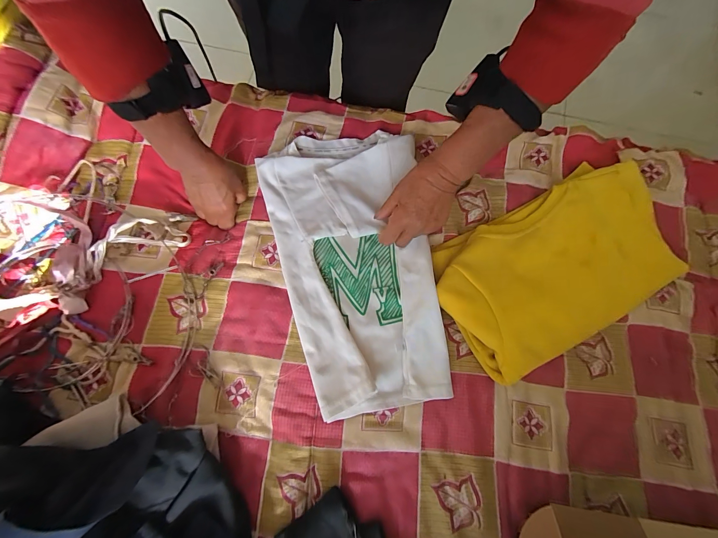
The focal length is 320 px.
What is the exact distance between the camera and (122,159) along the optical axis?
516mm

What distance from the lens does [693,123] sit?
49.54 inches

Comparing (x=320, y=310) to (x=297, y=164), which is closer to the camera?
(x=320, y=310)

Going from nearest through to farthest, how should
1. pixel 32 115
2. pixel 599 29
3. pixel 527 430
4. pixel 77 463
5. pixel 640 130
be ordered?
pixel 599 29
pixel 77 463
pixel 527 430
pixel 32 115
pixel 640 130

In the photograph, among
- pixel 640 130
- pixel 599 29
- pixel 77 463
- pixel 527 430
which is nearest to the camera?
pixel 599 29

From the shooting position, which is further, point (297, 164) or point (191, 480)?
point (297, 164)

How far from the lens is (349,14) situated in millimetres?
475

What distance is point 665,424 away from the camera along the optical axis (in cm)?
43.2

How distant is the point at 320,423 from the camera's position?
428 millimetres

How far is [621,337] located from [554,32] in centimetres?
41.2

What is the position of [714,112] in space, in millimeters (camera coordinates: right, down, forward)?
(1378, -608, 1228)

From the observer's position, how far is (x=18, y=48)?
48.6cm

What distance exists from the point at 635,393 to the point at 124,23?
28.94 inches

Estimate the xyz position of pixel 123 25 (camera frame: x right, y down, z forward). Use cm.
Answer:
(-21.3, -22.1, 28.6)

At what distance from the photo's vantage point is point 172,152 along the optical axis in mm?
392

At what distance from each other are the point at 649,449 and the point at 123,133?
2.998ft

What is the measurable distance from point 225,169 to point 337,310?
25.5cm

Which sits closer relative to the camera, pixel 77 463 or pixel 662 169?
pixel 77 463

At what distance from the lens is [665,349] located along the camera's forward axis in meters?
0.455

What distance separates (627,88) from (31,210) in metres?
2.158

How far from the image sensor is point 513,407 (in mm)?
436

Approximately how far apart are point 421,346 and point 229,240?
13.03 inches

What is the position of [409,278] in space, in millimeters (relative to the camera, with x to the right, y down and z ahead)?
(73, 13, 458)
